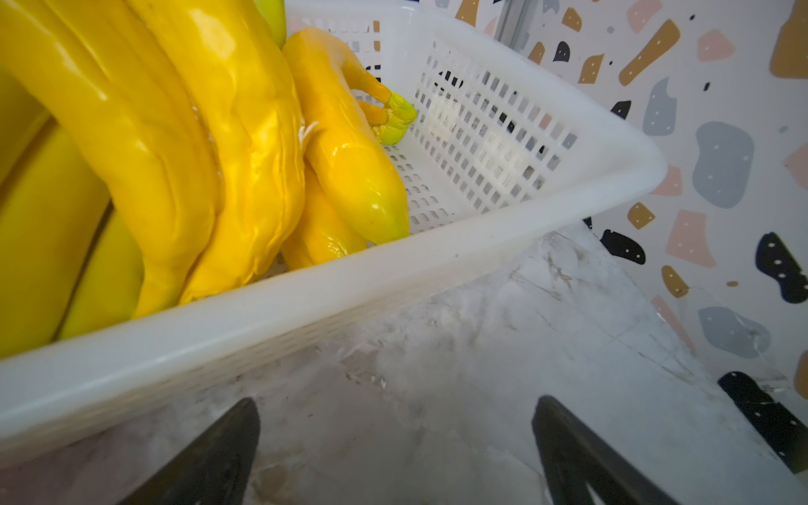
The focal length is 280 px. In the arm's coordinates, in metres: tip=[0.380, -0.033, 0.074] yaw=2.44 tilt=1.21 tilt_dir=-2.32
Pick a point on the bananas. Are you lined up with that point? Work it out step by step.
Bananas: pixel (175, 144)
Spot straight below the gripper: (386, 448)
Error right in the picture ≈ -0.076 m
Error up in the picture ≈ 0.054 m
Picture right, in the arm's axes = (cos(yaw), sin(yaw)) = (cos(2.44), sin(2.44)) = (-0.764, 0.645)
Picture up, in the arm's axes = (-sin(yaw), cos(yaw)) = (-0.645, -0.764)
Move = error right * picture right + error up * picture up = -0.076 * (-0.764, 0.645) + 0.054 * (-0.645, -0.764) = (0.023, -0.090) m
Goal = tip + move = (0.380, -0.033) + (0.023, -0.090) = (0.403, -0.123) m
Length of the move = sqrt(0.023^2 + (-0.090)^2) = 0.093 m
Lined up (within 0.02 m)? 0.093 >= 0.02, so no
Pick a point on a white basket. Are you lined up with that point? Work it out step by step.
White basket: pixel (437, 258)
Spot straight below the gripper: (386, 448)
Error right in the picture ≈ 0.006 m
Error up in the picture ≈ 0.024 m
Picture right, in the arm's axes = (cos(yaw), sin(yaw)) = (cos(2.44), sin(2.44)) = (-0.764, 0.645)
Picture up, in the arm's axes = (-sin(yaw), cos(yaw)) = (-0.645, -0.764)
Move = error right * picture right + error up * picture up = 0.006 * (-0.764, 0.645) + 0.024 * (-0.645, -0.764) = (-0.020, -0.014) m
Goal = tip + move = (0.380, -0.033) + (-0.020, -0.014) = (0.360, -0.047) m
Length of the move = sqrt((-0.020)^2 + (-0.014)^2) = 0.024 m
Lined up (within 0.02 m)? 0.024 >= 0.02, so no
